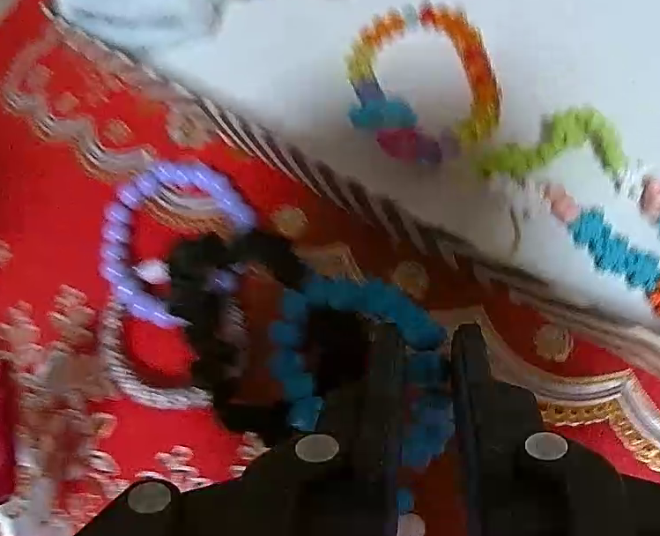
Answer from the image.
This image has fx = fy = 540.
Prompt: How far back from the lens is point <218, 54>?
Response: 22.8 cm

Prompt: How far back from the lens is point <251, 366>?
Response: 17.6 cm

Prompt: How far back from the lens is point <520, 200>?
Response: 16.3 cm

